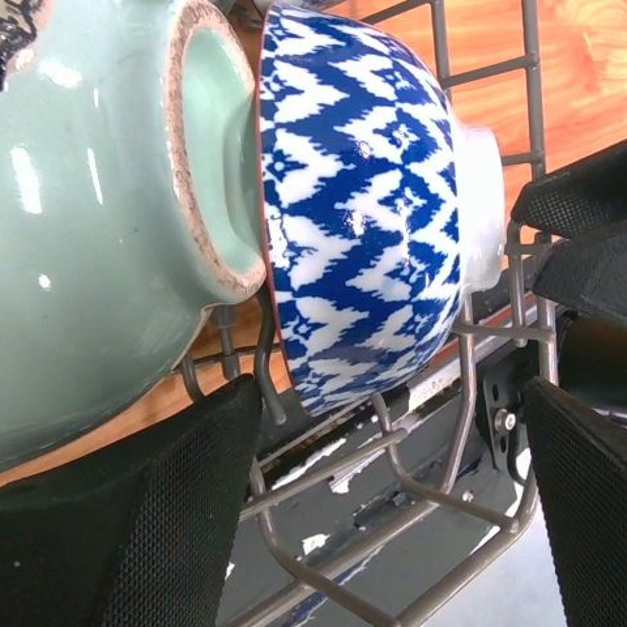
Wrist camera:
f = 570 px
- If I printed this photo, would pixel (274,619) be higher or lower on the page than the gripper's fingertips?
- Lower.
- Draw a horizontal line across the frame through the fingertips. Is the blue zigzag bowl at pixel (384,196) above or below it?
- Above.
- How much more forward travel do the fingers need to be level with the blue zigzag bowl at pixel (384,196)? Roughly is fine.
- 16mm.
